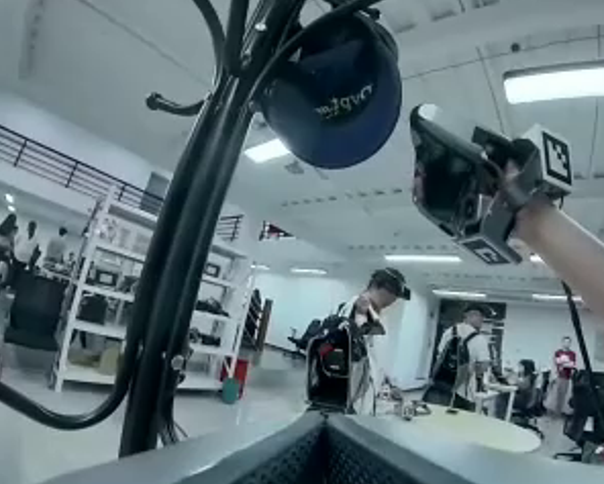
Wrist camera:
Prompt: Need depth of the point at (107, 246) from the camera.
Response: Maybe 263.7 cm.

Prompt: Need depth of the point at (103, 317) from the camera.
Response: Maybe 276.3 cm.

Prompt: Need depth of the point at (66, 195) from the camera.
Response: Maybe 631.9 cm.

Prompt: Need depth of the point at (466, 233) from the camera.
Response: Maybe 30.4 cm.

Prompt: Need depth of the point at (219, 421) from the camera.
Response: Maybe 275.9 cm.

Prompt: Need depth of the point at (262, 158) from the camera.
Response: Maybe 276.6 cm.

